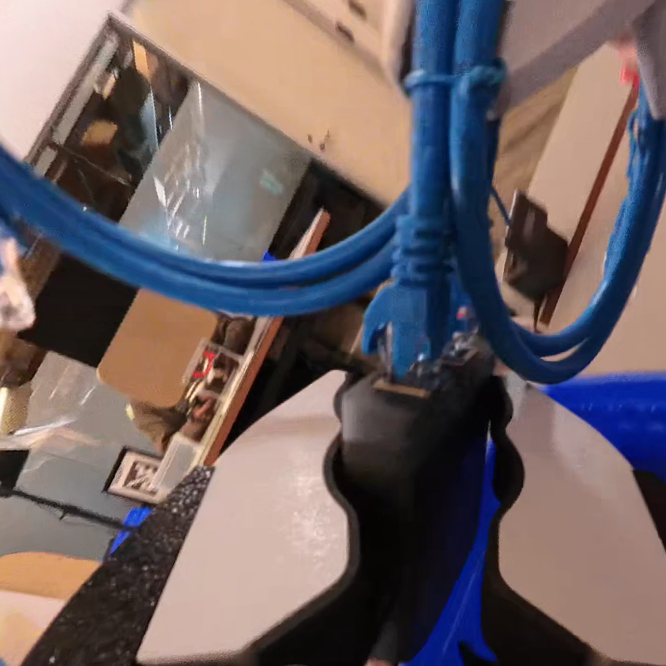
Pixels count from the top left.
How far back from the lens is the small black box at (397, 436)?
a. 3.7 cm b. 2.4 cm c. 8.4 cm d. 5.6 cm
c

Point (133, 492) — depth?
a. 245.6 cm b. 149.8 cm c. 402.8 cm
a

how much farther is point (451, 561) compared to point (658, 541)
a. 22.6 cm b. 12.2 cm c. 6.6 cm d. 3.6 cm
d

